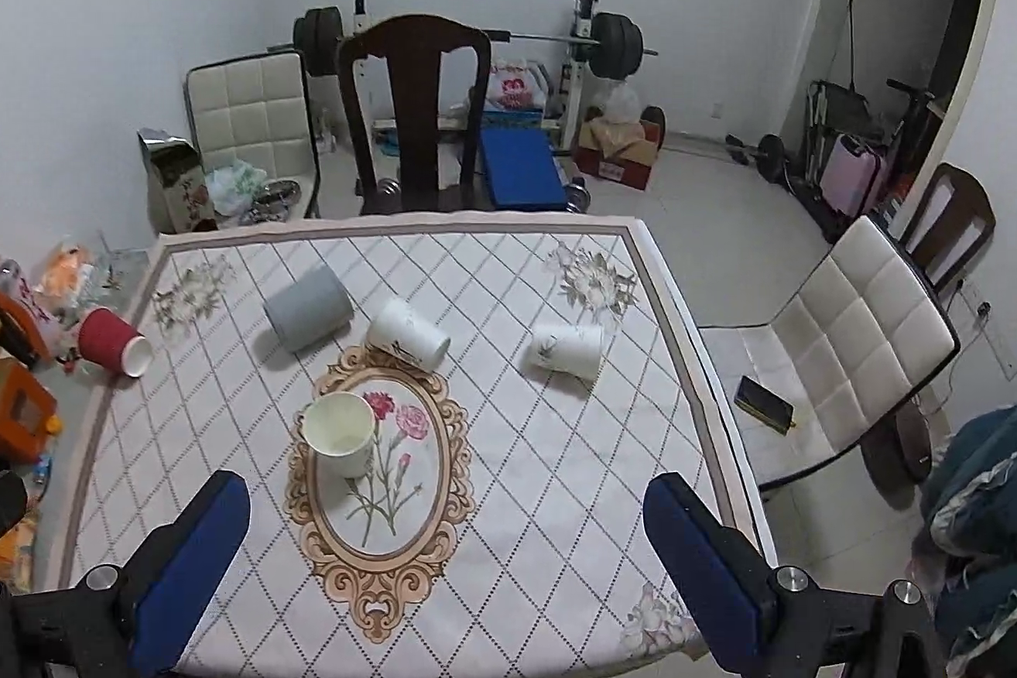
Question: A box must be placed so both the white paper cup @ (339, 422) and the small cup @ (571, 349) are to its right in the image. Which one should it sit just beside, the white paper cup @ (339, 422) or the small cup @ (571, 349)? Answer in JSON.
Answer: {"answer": "the white paper cup"}

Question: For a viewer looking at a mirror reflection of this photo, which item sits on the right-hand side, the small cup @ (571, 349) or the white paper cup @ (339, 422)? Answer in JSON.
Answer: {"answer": "the white paper cup"}

